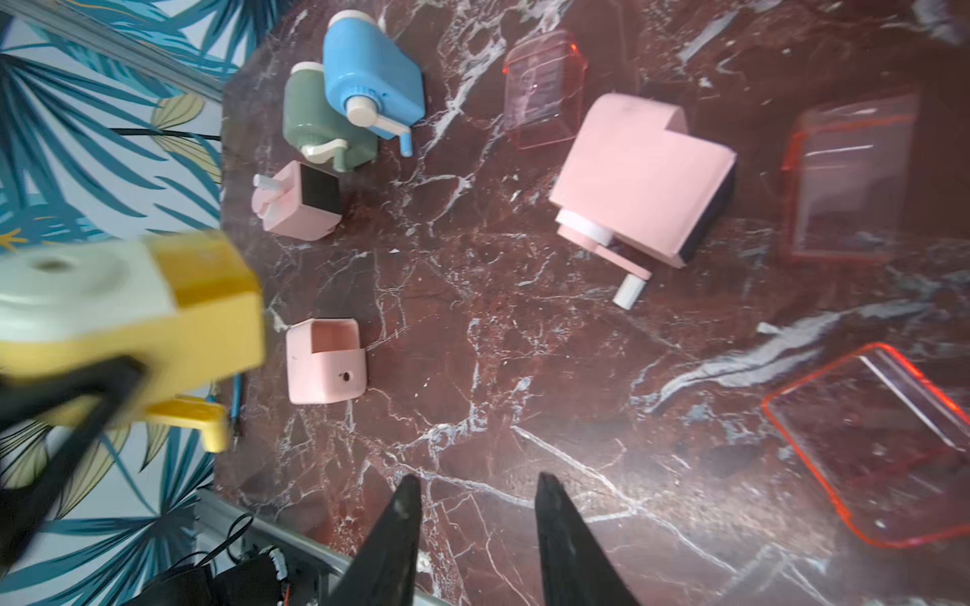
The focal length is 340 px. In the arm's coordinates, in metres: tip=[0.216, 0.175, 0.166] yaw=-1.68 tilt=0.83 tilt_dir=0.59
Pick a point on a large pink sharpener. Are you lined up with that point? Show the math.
Large pink sharpener: at (645, 178)
Where the gripper would land if lowered straight down: (618, 411)
Offset right in the picture ≈ 0.034 m
Offset up in the picture ≈ 0.116 m
Picture right, in the arm's axes = (cos(yaw), sin(yaw)) = (cos(-1.68), sin(-1.68)) = (-0.109, -0.994)
Picture up, in the arm's axes = (-sin(yaw), cos(yaw)) = (0.994, -0.109)
Move = offset right * picture right + offset up * picture up = 0.034 * (-0.109, -0.994) + 0.116 * (0.994, -0.109) = (0.112, -0.046) m
Goal = tip + move = (0.216, 0.175) + (0.112, -0.046) = (0.328, 0.129) m
Length of the move = sqrt(0.112^2 + (-0.046)^2) = 0.121 m
Lined up (within 0.02 m)? 0.121 >= 0.02, so no
